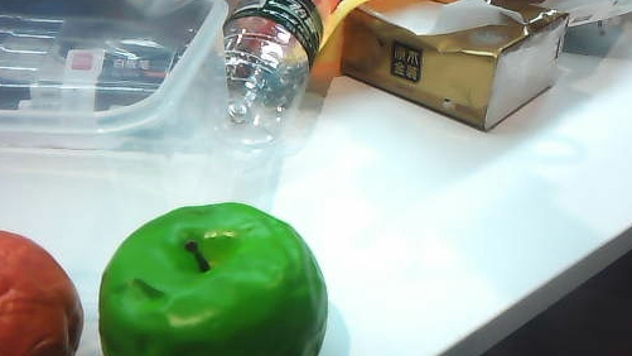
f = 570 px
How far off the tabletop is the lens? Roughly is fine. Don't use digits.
Two hundred three millimetres.

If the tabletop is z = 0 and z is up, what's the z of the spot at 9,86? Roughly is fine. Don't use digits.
Twenty millimetres.

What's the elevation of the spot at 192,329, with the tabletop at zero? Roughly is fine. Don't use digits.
Sixty-three millimetres.

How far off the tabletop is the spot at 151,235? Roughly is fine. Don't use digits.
Sixty-seven millimetres.

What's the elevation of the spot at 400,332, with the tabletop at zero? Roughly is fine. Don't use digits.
Zero millimetres.

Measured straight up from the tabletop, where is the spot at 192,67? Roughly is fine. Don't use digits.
Ninety-seven millimetres.

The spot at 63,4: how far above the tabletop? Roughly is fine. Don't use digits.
Sixty-two millimetres.

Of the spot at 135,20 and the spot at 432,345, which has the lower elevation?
The spot at 432,345.

